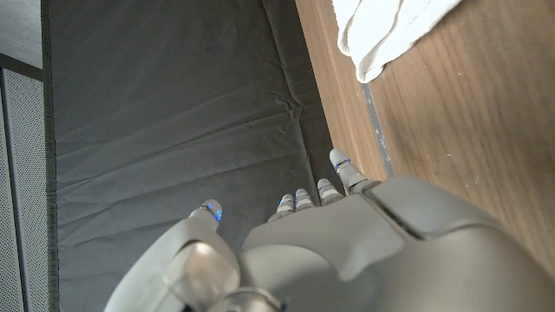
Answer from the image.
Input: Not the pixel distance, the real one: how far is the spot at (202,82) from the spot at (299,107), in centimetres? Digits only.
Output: 29
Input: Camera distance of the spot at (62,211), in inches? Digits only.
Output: 23
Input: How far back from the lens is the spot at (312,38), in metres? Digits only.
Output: 0.45
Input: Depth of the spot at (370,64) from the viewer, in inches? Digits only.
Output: 9
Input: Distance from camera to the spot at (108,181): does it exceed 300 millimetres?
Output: Yep.
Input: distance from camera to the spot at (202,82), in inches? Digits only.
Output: 22
